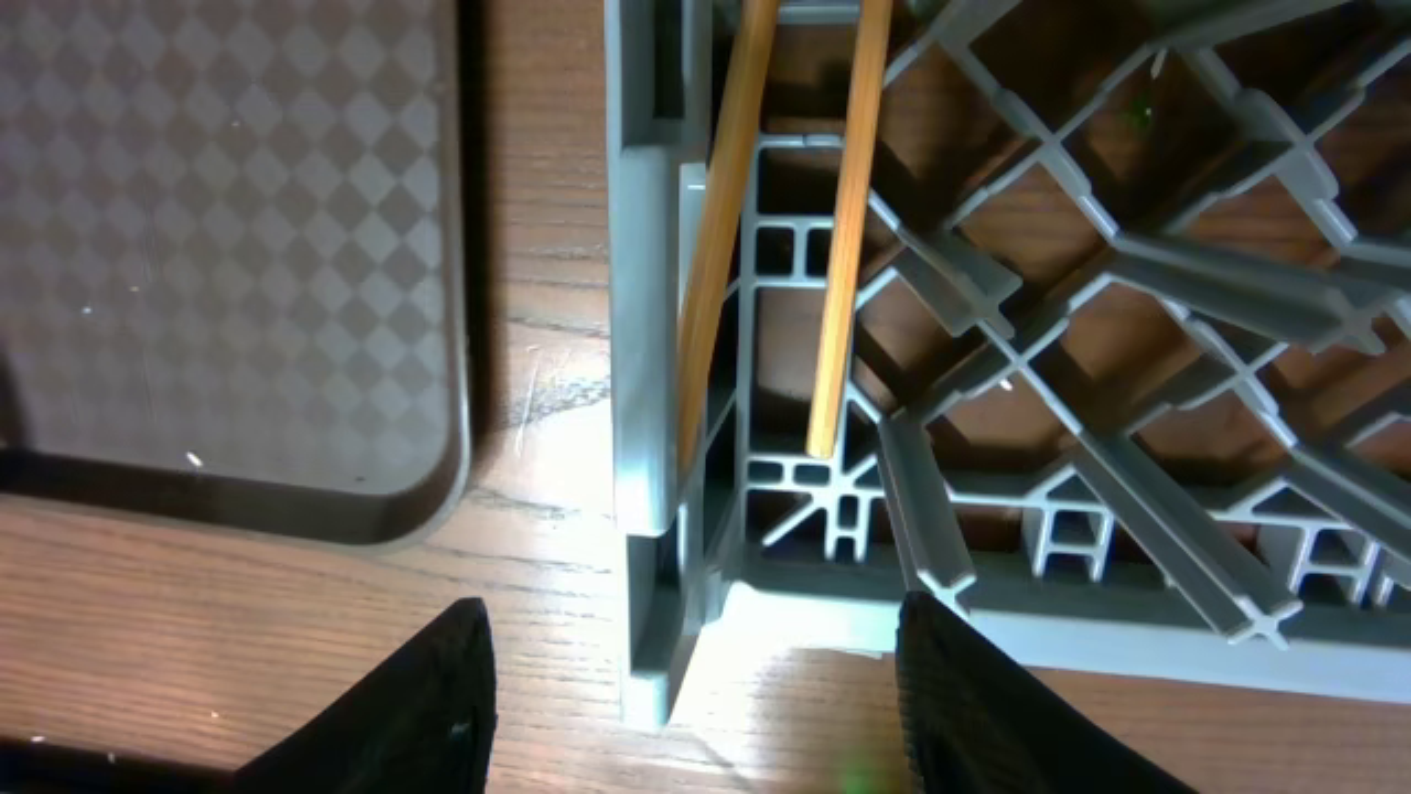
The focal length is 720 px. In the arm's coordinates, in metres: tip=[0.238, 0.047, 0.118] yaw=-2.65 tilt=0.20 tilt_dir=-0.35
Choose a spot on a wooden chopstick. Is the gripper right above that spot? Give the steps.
Wooden chopstick: pixel (869, 56)
Where the gripper would land: (757, 394)
Offset right in the image ≈ 0.025 m
Offset up in the image ≈ 0.090 m
Image right, in the arm's axes = (cos(yaw), sin(yaw)) = (cos(-2.65), sin(-2.65)) = (-0.882, -0.472)
Image up, in the arm's axes = (-sin(yaw), cos(yaw)) = (0.472, -0.882)
Move = offset right × image right + offset up × image up = 0.025 × (-0.882, -0.472) + 0.090 × (0.472, -0.882) = (0.020, -0.091) m
Goal = tip + move = (0.238, 0.047) + (0.020, -0.091) = (0.258, -0.044) m
Length of the move = √(0.020² + (-0.091)²) = 0.093 m
Lined up (within 0.02 m)? 0.093 ≥ 0.02, so no
